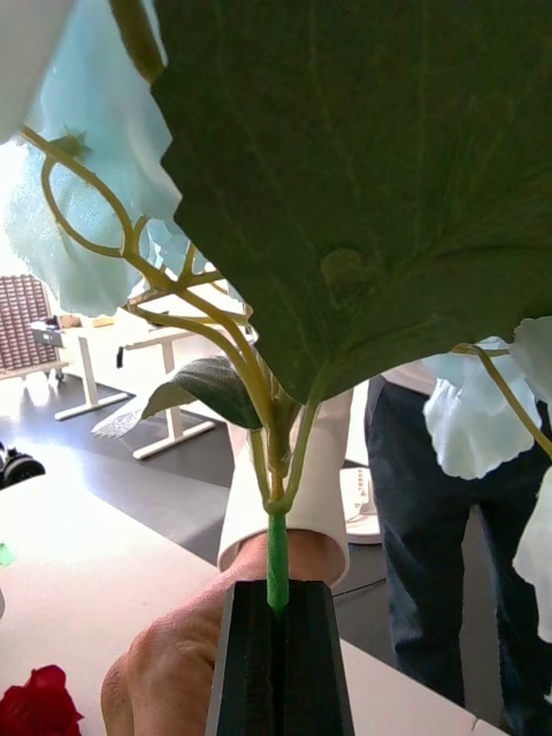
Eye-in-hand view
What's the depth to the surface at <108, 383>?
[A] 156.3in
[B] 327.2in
A
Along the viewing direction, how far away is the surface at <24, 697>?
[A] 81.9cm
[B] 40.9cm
B
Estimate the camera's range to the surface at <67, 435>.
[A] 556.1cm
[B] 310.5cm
B
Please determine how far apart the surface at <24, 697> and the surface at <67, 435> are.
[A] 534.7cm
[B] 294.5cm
B
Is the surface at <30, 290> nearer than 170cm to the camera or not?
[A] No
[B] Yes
A
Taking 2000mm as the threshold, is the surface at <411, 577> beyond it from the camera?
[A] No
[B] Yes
A
